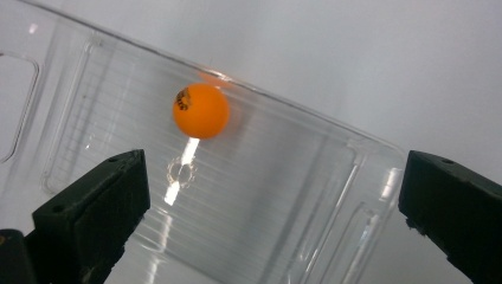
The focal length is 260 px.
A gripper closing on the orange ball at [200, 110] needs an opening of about 3.8 centimeters.
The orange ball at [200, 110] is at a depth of 17.1 centimeters.
